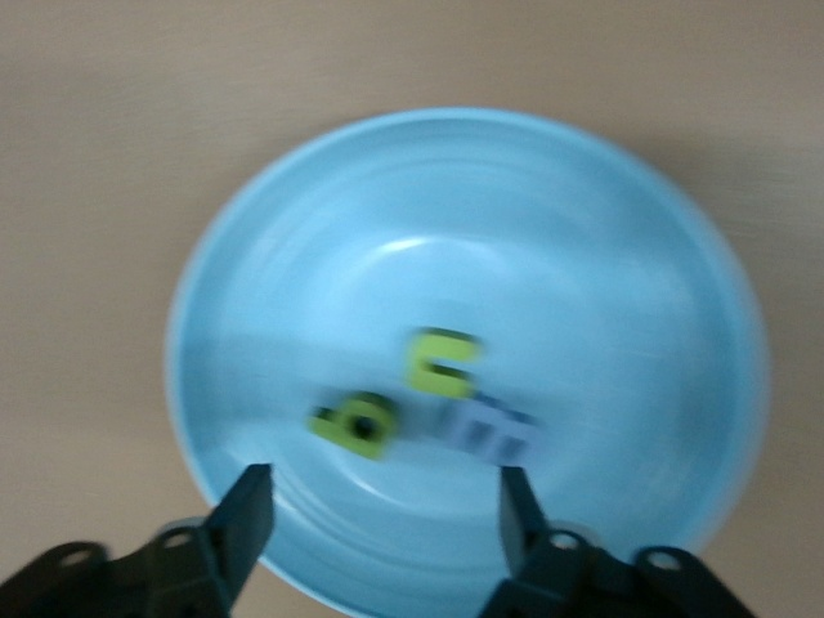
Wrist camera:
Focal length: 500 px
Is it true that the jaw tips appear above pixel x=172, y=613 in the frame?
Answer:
Yes.
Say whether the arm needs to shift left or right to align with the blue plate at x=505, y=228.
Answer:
That's right.
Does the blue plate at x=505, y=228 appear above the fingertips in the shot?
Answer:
Yes.
